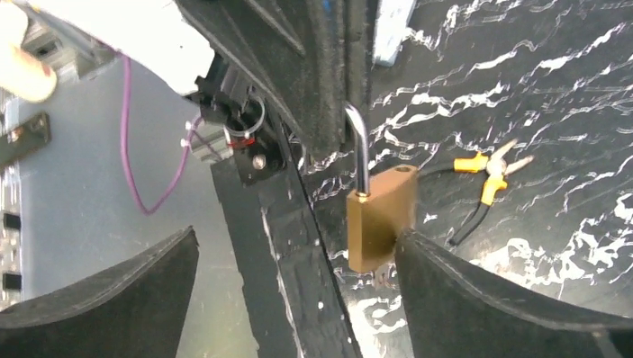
> Ranking the brass padlock at (379, 219) and the spot at (90, 204) by distance from the camera, which comes out farther?
Options: the spot at (90, 204) | the brass padlock at (379, 219)
the spot at (90, 204)
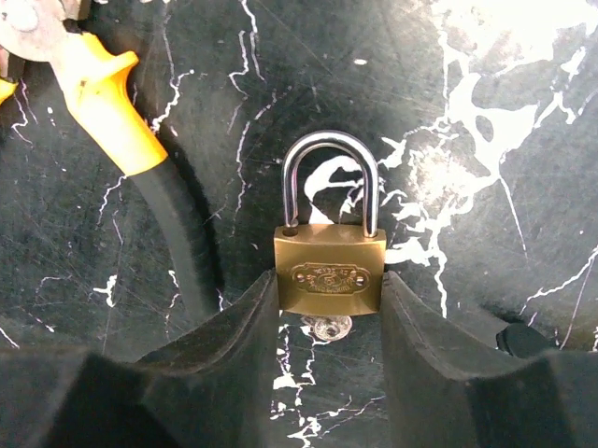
> Ranking the brass padlock at (330, 271) and the spot at (337, 357) by distance from the camera, which comes out farther?
Options: the spot at (337, 357) | the brass padlock at (330, 271)
the spot at (337, 357)
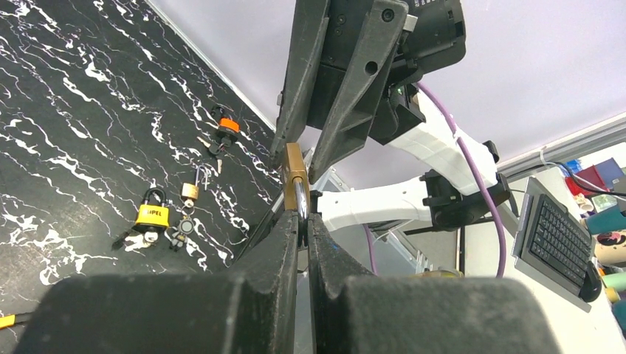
> Ranking the spot at (404, 251) and the keyboard at (554, 236) by distance from the camera, which comes out farther?
Options: the spot at (404, 251) | the keyboard at (554, 236)
the spot at (404, 251)
